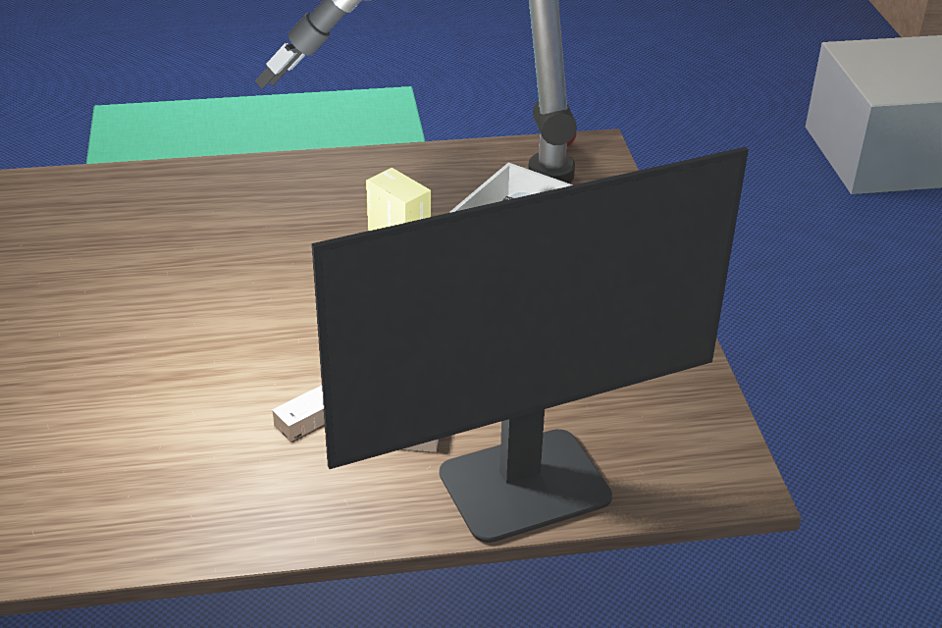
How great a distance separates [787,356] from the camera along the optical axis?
3444 mm

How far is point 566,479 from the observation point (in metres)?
1.951

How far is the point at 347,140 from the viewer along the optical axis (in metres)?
3.538

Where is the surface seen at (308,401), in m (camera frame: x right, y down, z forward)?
(-0.249, 0.135, 2.037)

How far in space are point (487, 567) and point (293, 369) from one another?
917 millimetres

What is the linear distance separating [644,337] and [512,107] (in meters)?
2.674

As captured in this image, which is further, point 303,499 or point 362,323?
point 303,499

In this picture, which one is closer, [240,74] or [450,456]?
[450,456]

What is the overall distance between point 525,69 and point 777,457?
6.510 ft

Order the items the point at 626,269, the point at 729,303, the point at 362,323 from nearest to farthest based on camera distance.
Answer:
the point at 362,323, the point at 626,269, the point at 729,303

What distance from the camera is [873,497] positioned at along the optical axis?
3.057 metres

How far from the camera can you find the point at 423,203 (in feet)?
7.469

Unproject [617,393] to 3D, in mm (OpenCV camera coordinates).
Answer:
(234, 127, 2114)

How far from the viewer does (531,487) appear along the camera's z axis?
193.7 centimetres

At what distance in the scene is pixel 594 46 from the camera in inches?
188.26

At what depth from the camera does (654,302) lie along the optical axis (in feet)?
5.983

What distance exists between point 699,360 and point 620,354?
14.5 cm

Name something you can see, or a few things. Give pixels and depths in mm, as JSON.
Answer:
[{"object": "monitor", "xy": [521, 327], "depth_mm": 1750}]
